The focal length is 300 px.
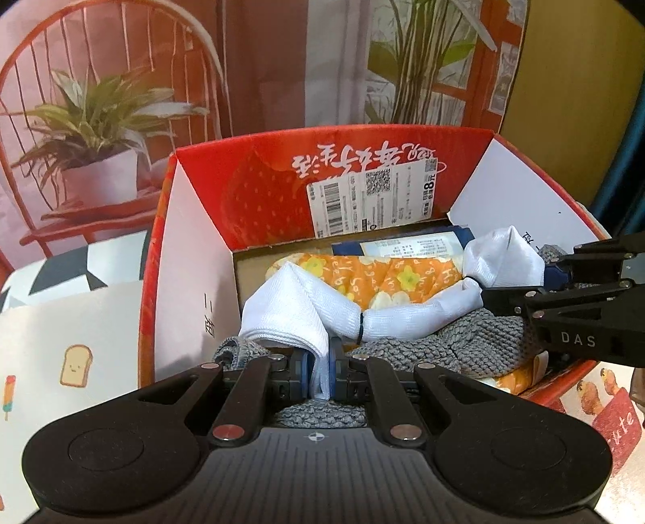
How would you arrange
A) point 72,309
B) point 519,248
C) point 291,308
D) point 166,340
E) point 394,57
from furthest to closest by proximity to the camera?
1. point 394,57
2. point 72,309
3. point 519,248
4. point 291,308
5. point 166,340

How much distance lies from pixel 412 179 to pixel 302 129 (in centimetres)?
11.9

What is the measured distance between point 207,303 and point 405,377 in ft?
0.427

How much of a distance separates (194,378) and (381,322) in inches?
4.00

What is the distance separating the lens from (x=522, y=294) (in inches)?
6.18

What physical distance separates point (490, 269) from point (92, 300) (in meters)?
0.376

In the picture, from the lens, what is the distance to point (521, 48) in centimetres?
33.9

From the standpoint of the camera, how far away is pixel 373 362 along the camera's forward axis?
0.099 m

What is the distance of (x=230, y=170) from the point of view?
22.1 cm

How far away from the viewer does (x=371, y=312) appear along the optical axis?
0.158 meters

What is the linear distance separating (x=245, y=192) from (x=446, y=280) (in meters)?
0.173

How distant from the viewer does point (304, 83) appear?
1.206 feet

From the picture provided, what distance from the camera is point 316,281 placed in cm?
15.6

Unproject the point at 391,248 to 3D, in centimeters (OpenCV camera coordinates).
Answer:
(5.7, -1.6, 23.3)

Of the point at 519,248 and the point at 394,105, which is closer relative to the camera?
the point at 519,248

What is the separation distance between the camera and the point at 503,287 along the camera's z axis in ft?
0.568

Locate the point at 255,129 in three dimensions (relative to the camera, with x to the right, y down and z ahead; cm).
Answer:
(-9.4, -20.7, 40.7)

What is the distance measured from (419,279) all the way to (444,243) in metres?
0.055

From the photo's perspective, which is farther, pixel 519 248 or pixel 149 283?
pixel 519 248

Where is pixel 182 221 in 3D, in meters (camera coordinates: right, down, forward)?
(-0.087, -0.031, 0.178)

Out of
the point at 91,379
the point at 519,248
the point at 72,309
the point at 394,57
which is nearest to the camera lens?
the point at 519,248

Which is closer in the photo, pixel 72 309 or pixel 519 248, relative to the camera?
pixel 519 248

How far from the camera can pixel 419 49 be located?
344 millimetres
